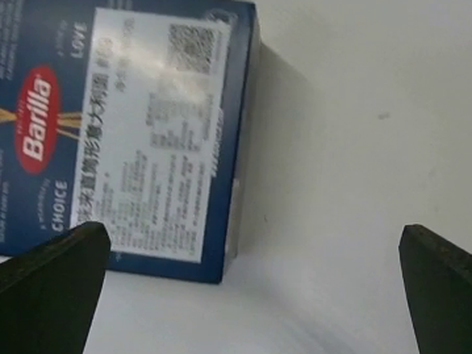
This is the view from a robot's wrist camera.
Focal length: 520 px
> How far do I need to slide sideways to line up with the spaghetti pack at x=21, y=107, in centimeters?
Best guess: 11.6 cm left.
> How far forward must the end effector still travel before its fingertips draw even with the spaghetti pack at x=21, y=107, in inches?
About 3.9 in along the axis.
